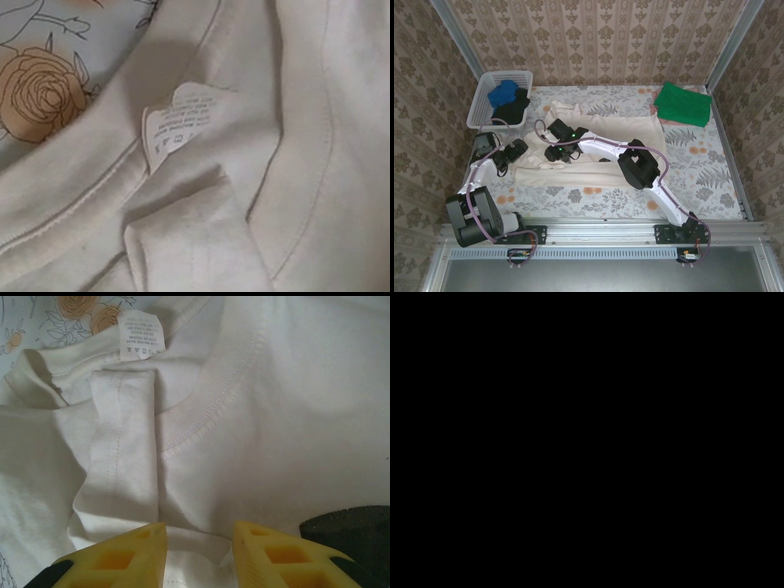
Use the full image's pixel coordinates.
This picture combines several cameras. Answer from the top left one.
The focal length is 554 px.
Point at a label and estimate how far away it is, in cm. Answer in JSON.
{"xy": [179, 124], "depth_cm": 17.5}
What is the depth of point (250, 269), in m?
0.188
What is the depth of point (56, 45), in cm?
15.7
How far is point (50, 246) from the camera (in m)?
0.157
